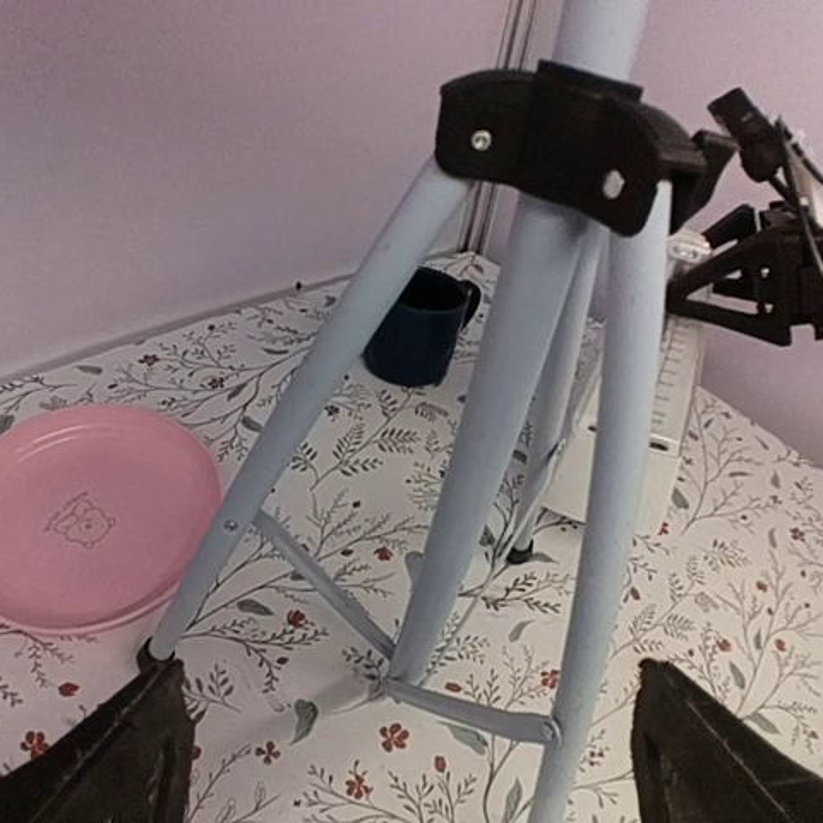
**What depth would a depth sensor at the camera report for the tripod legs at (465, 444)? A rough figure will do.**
18 cm.

